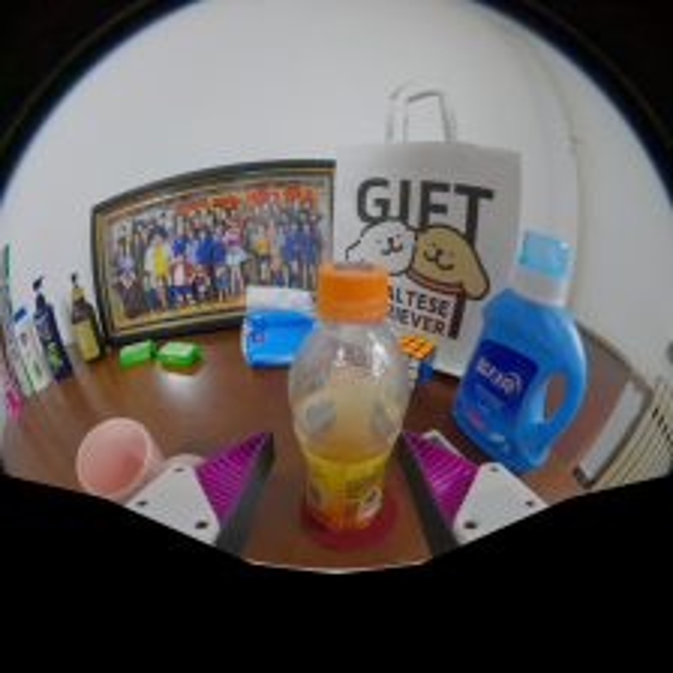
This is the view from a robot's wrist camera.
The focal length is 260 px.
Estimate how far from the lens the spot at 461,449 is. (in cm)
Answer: 26.7 centimeters
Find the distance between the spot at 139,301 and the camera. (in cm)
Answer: 46.1 centimeters
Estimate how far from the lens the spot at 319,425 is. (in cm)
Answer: 11.1 centimeters
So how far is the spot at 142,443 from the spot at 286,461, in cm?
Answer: 15.5 centimeters
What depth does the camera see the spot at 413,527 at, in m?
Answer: 0.185 meters
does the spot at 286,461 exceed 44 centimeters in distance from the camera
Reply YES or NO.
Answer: NO
